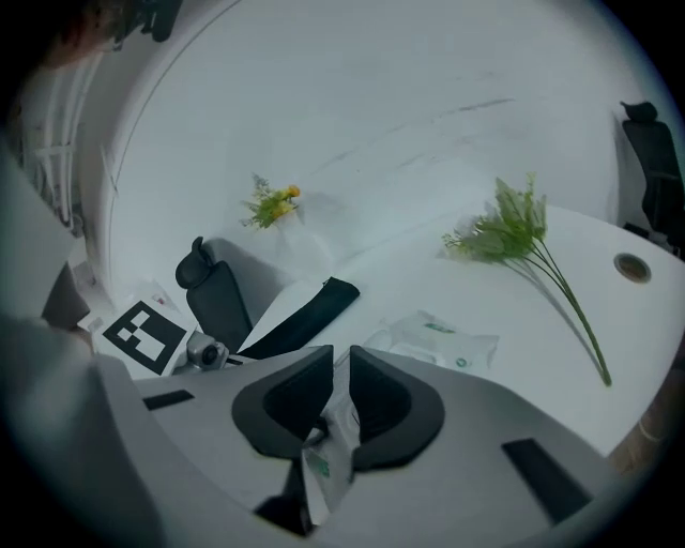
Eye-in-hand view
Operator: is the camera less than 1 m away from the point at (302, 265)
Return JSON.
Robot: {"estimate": true}
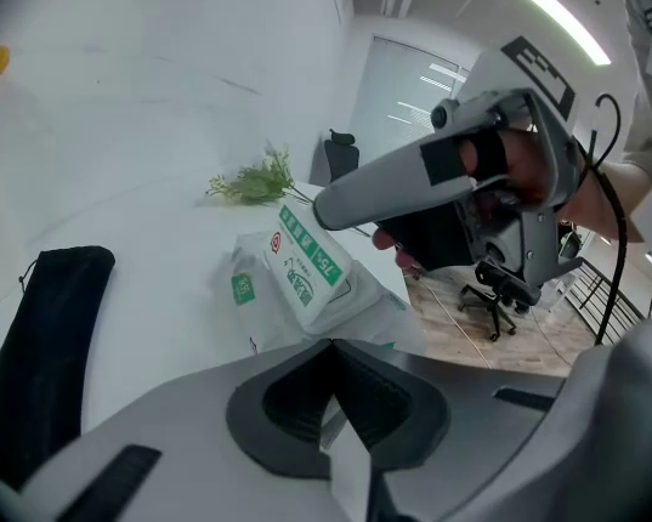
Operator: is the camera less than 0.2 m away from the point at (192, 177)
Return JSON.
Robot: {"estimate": false}
